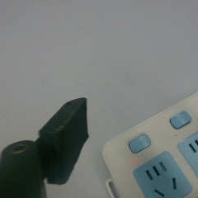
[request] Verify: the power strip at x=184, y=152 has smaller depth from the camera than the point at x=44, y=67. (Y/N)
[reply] Y
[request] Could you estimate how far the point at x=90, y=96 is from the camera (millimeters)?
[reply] 212
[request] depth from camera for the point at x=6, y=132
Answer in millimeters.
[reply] 207
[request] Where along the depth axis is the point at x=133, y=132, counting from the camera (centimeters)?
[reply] 15.3
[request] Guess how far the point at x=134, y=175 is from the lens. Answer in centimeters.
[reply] 13.6
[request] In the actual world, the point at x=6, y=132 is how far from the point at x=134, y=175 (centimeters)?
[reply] 14.5
